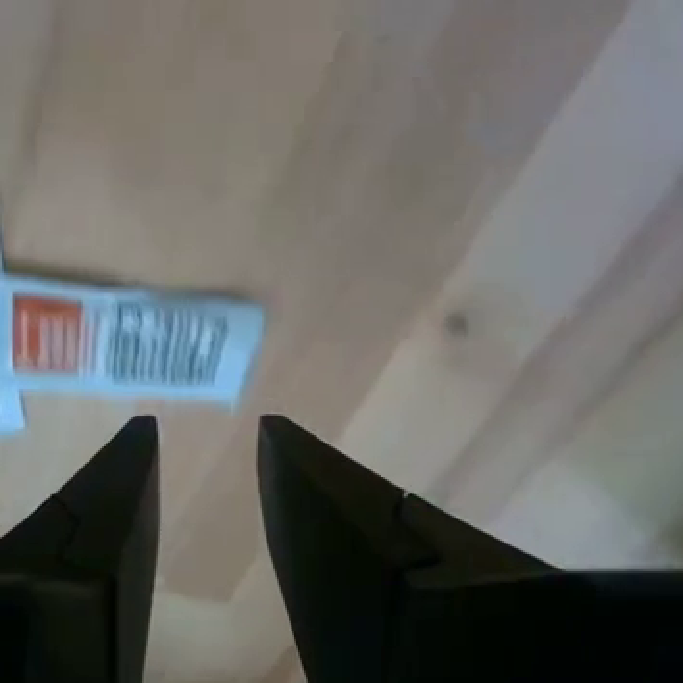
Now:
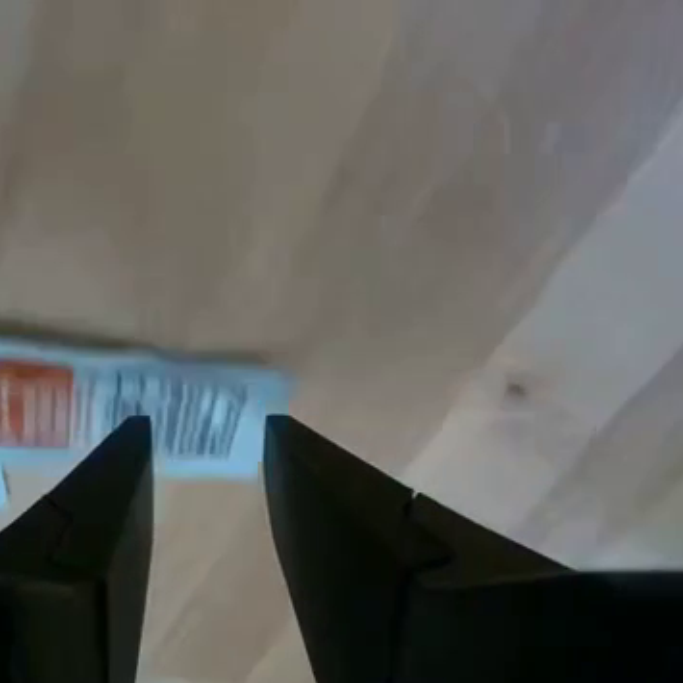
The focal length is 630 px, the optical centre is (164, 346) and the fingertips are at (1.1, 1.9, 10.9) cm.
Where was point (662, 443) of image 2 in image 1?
[583, 372]
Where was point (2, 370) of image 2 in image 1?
[22, 304]
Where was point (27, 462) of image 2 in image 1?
[41, 387]
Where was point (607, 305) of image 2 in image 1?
[531, 247]
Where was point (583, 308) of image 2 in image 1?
[512, 250]
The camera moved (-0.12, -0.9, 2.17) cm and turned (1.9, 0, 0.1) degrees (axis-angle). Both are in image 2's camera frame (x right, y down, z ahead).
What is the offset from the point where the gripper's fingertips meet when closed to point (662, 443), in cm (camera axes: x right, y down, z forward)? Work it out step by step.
Match in image 1: (583, 372)
Lens distortion: small
Without the rotation = (583, 372) rotated by (-1.9, 0, -0.1) degrees = (584, 392)
Shift in x = 584 - 662 = -78 px
Pixels from centre = 584 - 164 = 420 px
Depth = (focal length · move right - pixels from centre · move ahead) / shift = (630 · (-0.12) - 420 · 2.17) / (-78) = (-75.6 - 911.4) / (-78) = -987 / (-78) = 12.7 cm
Right of the camera ≈ 10.2 cm
Down from the camera ≈ 2.0 cm
Offset = (right, down, depth) - fingertips = (10.2, 2.0, 12.7) - (1.1, 1.9, 10.9) = (9.1, 0.1, 1.8) cm
Would the fingertips close on that exact spot? no
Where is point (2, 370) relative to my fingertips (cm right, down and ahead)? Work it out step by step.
Match in image 1: (22, 304)
Lens distortion: small
Without the rotation = (22, 304) rotated by (-1.9, 0, -0.1) degrees = (22, 325)
Shift in y = 325 - 370 = -45 px
Pixels from centre = 325 - 346 = -21 px
Depth = (focal length · move down - pixels from centre · move ahead) / shift = (630 · (-0.9) - (-21) · 2.17) / (-45) = (-567 - (-45.57)) / (-45) = -521.43 / (-45) = 11.6 cm
Right of the camera = (x - centre x) · depth / focal length = (2 - 164) · 11.6 / 630 = -3.0 cm
Down from the camera = (y - centre y) · depth / focal length = (370 - 346) · 11.6 / 630 = 0.4 cm
Offset = (right, down, depth) - fingertips = (-3.0, 0.4, 11.6) - (1.1, 1.9, 10.9) = (-4.1, -1.5, 0.7) cm
Would the fingertips close on that exact spot? maybe
